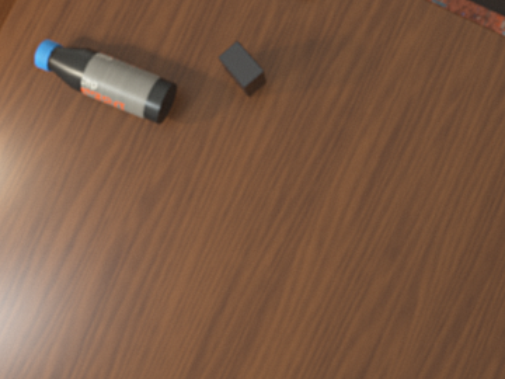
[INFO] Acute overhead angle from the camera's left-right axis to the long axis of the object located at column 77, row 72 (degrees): 22°
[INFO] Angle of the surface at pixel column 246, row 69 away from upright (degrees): 90°
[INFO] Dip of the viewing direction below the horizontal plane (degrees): 86°
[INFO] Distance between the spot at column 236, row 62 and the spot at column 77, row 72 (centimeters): 16 centimeters
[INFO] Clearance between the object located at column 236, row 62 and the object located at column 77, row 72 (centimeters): 5 centimeters
